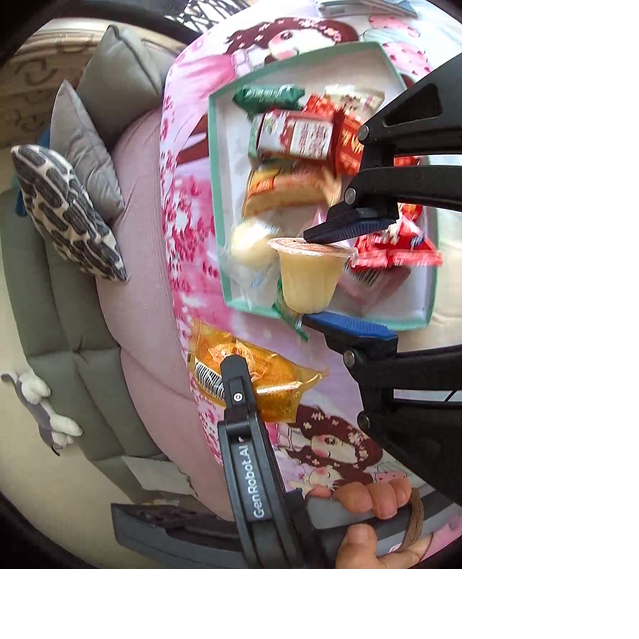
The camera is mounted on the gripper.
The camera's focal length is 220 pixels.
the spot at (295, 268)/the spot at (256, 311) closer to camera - The spot at (295, 268).
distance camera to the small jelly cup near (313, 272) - 0.11 m.
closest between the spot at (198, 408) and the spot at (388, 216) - The spot at (388, 216).
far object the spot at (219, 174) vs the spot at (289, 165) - The spot at (219, 174).
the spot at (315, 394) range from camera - 0.26 m.
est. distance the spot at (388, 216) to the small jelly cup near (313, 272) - 0.05 m.
